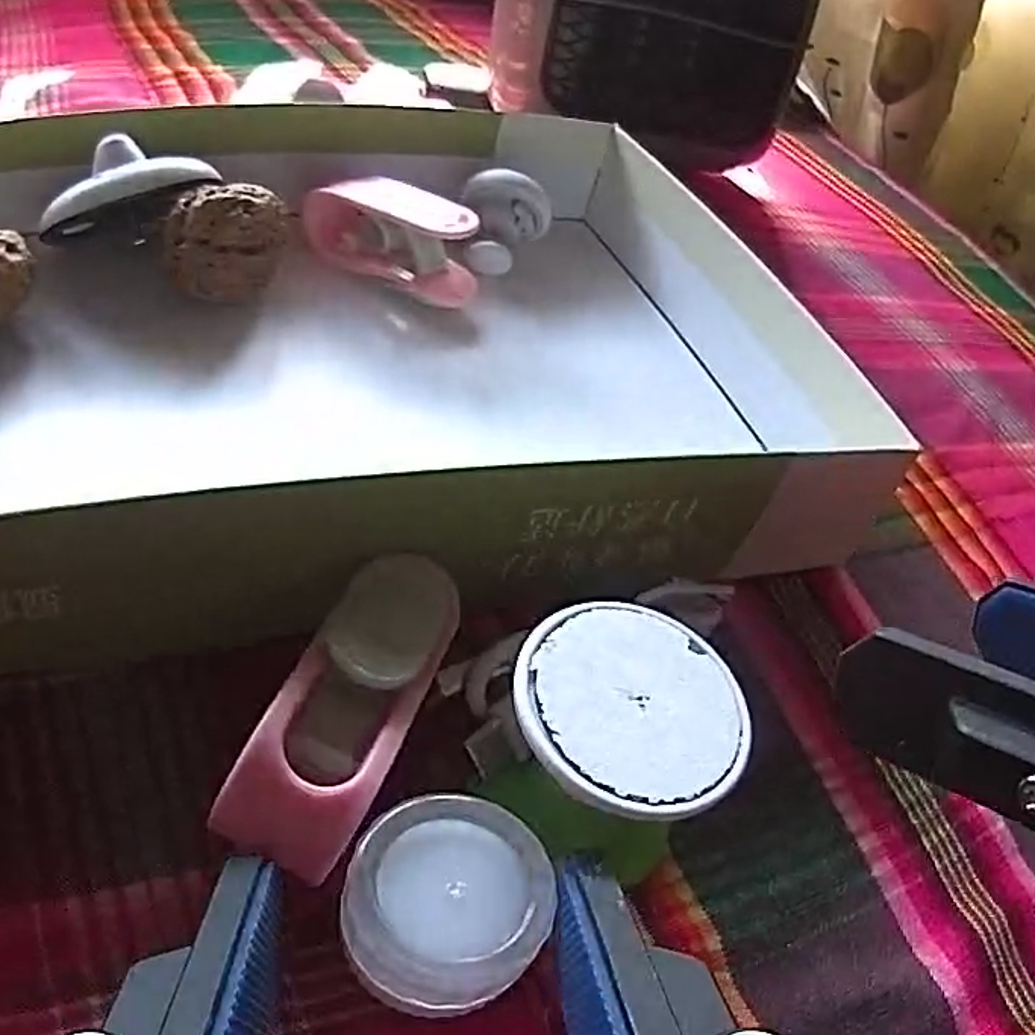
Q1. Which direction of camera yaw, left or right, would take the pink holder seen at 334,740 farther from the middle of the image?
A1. right

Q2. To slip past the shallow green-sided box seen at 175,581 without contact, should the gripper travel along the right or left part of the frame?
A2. right

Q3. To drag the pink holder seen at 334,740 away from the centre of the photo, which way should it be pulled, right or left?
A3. left

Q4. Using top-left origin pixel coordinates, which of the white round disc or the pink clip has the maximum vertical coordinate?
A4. the white round disc

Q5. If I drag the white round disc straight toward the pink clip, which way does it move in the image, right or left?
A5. left

